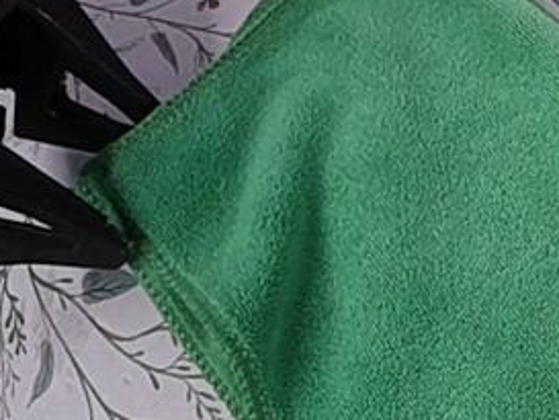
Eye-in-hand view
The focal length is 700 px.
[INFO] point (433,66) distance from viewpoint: 21.0 cm.
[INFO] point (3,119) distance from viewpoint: 25.0 cm.
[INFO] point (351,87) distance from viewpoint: 22.0 cm.
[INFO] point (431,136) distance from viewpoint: 20.1 cm.
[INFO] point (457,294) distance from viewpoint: 18.1 cm.
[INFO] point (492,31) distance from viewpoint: 20.2 cm.
